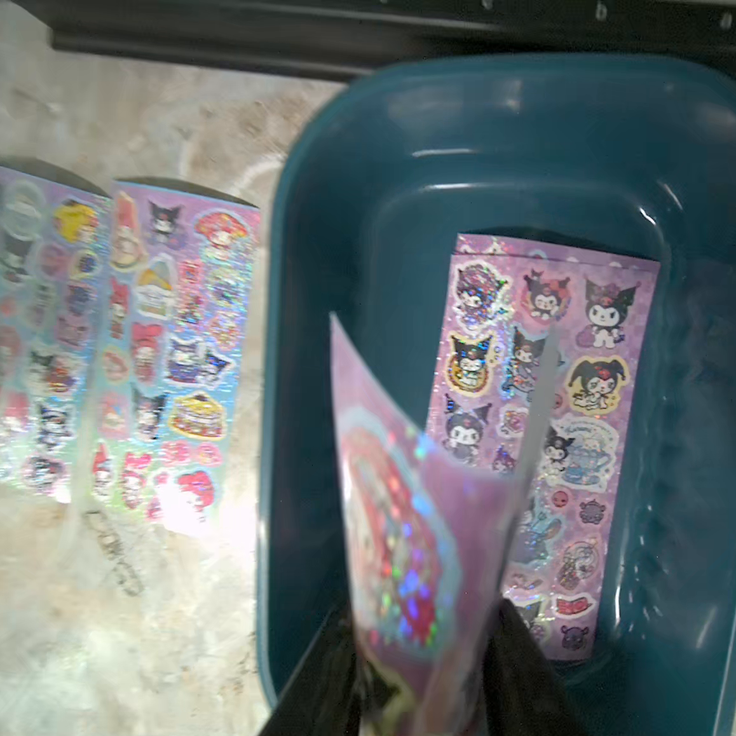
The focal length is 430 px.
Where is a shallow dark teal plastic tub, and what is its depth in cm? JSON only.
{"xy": [625, 154], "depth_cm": 16.7}
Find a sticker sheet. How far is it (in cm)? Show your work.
Location: (184, 245)
Endpoints: (144, 516), (189, 194)
Span in pixels = √((189 − 144)² + (516 − 194)²) = 325 px
True span ≈ 17.2 cm
Depth = focal length × true span / span in pixels = 430 × 17.2 / 325 = 22.8 cm
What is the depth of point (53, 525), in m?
0.263
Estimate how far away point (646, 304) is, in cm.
18.9
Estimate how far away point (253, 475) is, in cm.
23.6
